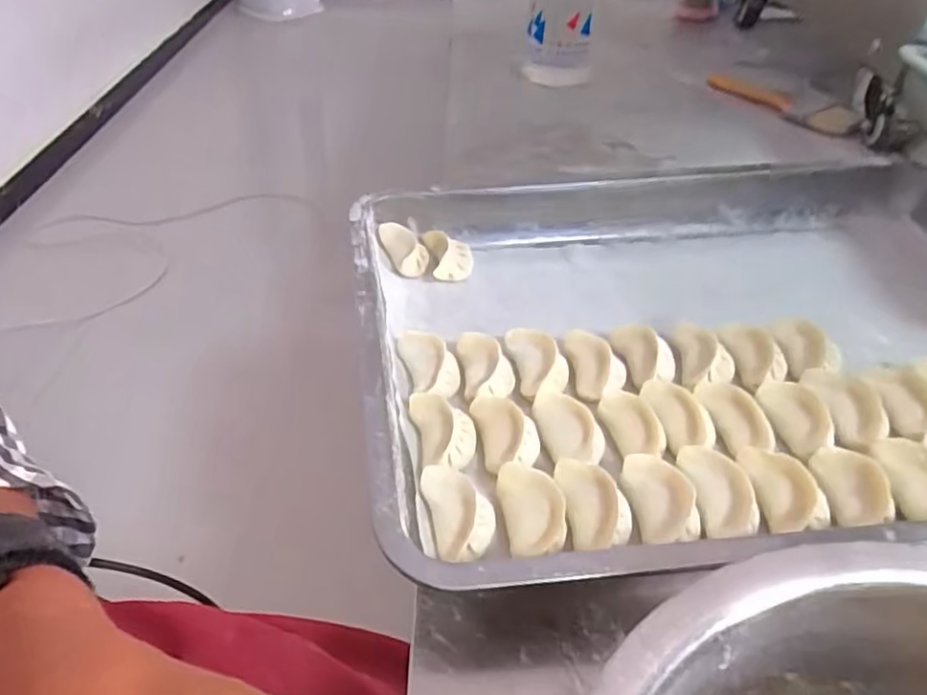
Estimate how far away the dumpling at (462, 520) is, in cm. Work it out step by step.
Edges: (441, 465), (466, 561)
True size ≈ 5.1 cm
Apparent size = √((466 − 441)² + (561 − 465)²) = 99 px
Focal length ≈ 650 px
Distance = focal length × true size ÷ apparent size = 650 × 5.1 ÷ 99 = 33.5 cm
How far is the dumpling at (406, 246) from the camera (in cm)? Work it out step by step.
Edges: (388, 222), (420, 277)
True size ≈ 5.2 cm
Apparent size = √((420 − 388)² + (277 − 222)²) = 64 px
Distance = focal length × true size ÷ apparent size = 650 × 5.2 ÷ 64 = 52.8 cm
